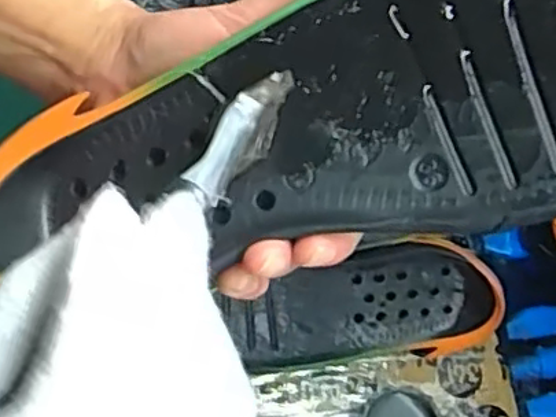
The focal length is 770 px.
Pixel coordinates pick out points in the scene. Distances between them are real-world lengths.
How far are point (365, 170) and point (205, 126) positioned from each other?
6.2 cm

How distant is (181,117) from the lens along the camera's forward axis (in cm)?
28.4

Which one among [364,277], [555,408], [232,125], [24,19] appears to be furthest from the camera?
[555,408]

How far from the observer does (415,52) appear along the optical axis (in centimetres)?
26.6

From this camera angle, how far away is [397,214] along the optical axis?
0.850 ft

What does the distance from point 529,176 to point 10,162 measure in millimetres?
181

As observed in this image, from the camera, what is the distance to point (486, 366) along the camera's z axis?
611 millimetres

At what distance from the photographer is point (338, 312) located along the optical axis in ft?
1.93

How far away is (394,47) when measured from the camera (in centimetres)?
26.8

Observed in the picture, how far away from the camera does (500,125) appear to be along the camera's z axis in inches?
10.12

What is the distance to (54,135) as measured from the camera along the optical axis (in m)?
0.28

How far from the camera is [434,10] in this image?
0.26 metres

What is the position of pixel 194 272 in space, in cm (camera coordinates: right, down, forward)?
(-2.4, 1.8, 22.5)

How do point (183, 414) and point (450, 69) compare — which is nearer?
point (183, 414)

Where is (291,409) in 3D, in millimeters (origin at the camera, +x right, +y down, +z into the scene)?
(10, 151, 593)

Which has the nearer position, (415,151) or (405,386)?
(415,151)

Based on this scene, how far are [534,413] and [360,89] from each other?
18.21 inches

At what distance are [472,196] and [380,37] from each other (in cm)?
6.4

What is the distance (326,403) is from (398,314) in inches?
3.44

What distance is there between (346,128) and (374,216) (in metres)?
0.03

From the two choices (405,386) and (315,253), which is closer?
(315,253)

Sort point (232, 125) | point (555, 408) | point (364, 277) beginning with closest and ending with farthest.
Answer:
point (232, 125), point (364, 277), point (555, 408)

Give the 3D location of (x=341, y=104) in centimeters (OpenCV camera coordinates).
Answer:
(2.3, -3.7, 27.3)
